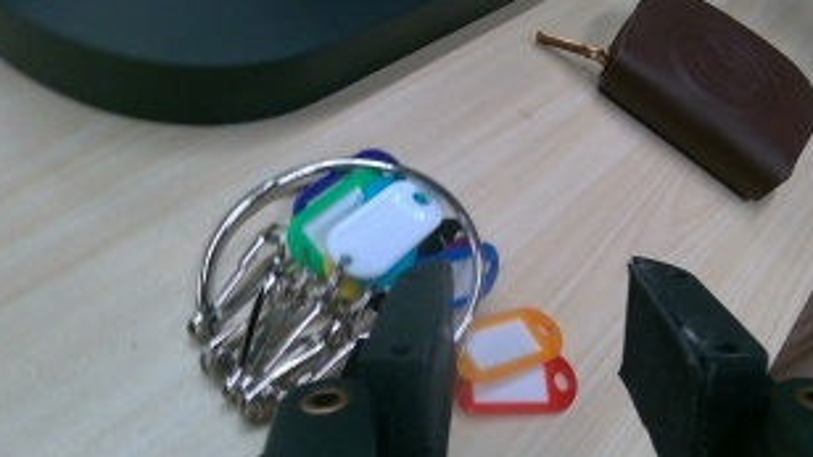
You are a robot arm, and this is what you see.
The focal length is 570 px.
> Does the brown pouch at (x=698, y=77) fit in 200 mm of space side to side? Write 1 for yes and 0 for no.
1
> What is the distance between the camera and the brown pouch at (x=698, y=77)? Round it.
27 cm
